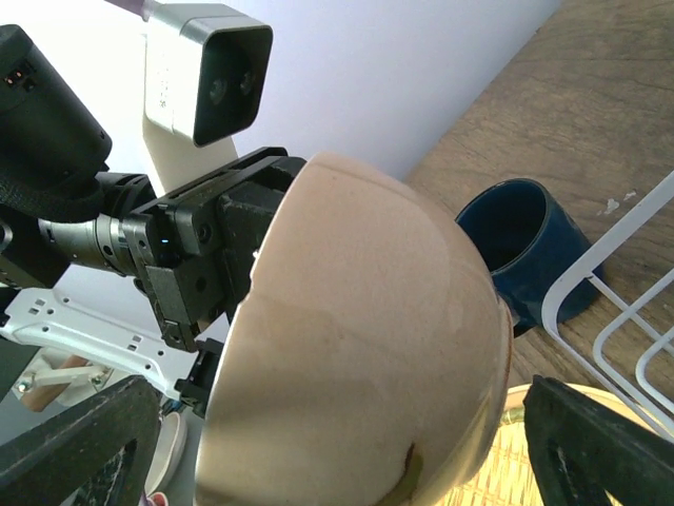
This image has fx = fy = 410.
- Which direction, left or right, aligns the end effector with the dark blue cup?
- right
